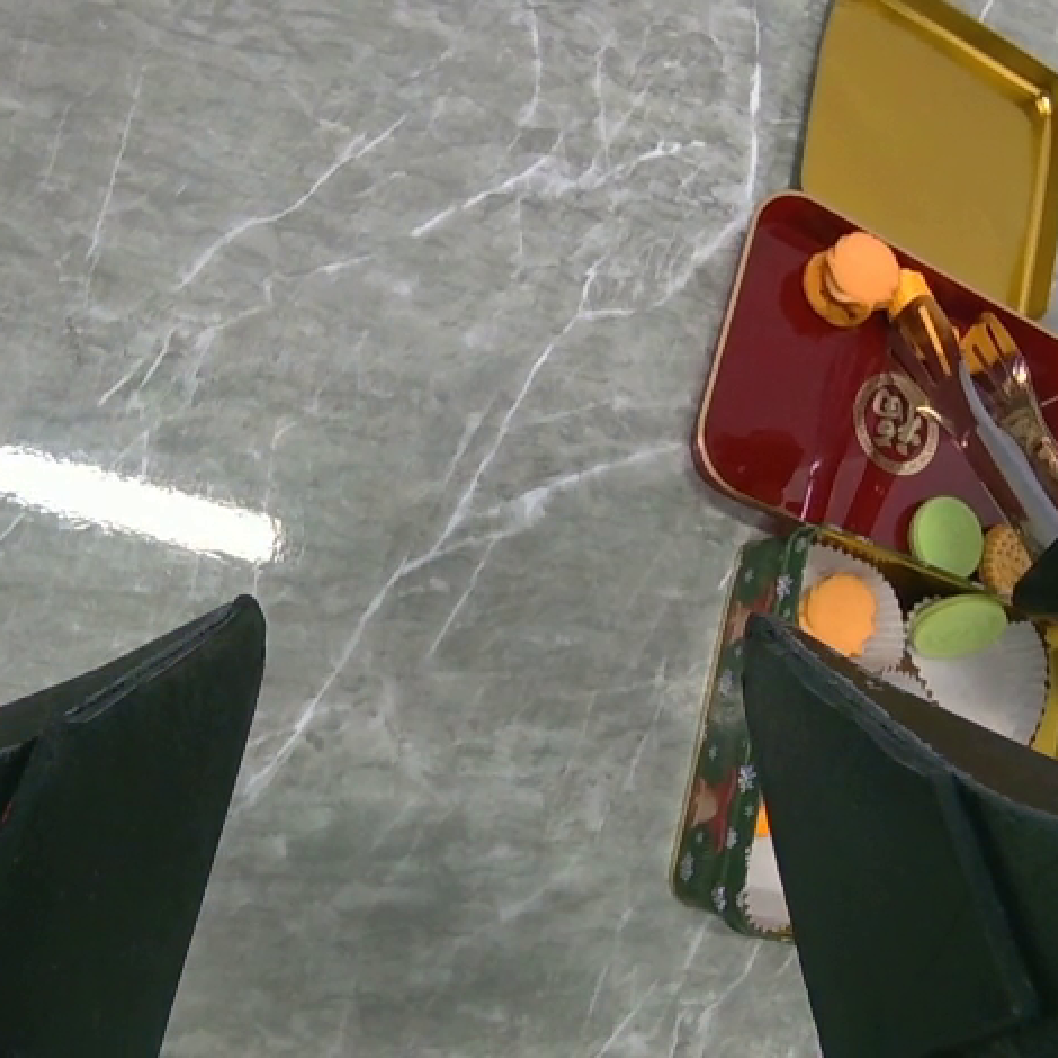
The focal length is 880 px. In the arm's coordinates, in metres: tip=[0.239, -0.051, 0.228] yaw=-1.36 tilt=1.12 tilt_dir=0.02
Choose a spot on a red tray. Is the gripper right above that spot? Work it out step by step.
Red tray: pixel (811, 433)
Where the gripper would land: (322, 668)
Gap right in the picture ≈ 0.234 m
Gap up in the picture ≈ 0.124 m
Picture right, in the arm's axes = (cos(yaw), sin(yaw)) = (cos(-1.36), sin(-1.36)) = (0.209, -0.978)
Picture up, in the arm's axes = (-sin(yaw), cos(yaw)) = (0.978, 0.209)
Move = gap right × picture right + gap up × picture up = 0.234 × (0.209, -0.978) + 0.124 × (0.978, 0.209) = (0.170, -0.203) m
Target = tip + move = (0.239, -0.051) + (0.170, -0.203) = (0.409, -0.254) m
Distance to move = √(0.170² + (-0.203)²) = 0.265 m
Lined up (within 0.02 m)? 0.265 ≥ 0.02, so no
